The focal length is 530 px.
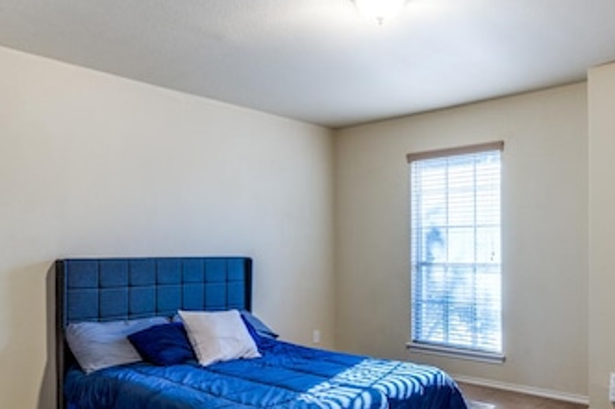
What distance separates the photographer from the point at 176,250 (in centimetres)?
431

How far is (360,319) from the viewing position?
531cm

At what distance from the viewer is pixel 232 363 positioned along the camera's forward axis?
341 centimetres

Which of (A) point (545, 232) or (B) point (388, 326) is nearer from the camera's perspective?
(A) point (545, 232)

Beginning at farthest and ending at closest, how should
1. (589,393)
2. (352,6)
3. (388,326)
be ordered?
(388,326), (589,393), (352,6)

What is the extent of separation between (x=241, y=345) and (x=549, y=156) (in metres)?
2.78

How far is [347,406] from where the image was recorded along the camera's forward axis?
247 cm

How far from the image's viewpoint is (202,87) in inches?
171

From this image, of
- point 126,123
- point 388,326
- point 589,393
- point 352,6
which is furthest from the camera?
point 388,326

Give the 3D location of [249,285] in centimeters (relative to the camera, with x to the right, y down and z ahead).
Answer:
(-51, 74, 464)

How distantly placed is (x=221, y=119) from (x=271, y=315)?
1.82 meters

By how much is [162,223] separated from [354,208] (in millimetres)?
2045

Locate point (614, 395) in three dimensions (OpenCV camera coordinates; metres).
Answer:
(2.10, 1.31, 3.37)

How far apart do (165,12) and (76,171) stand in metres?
1.40

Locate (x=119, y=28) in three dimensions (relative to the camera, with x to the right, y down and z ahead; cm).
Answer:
(-106, -97, 324)

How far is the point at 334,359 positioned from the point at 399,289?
5.60 feet

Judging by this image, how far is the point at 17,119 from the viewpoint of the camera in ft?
11.8

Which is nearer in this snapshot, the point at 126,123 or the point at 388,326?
the point at 126,123

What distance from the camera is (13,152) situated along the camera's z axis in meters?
3.56

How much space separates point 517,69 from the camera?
380 cm

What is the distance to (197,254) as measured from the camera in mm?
4447

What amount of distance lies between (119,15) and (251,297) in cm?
249

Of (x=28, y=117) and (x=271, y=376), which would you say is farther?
(x=28, y=117)
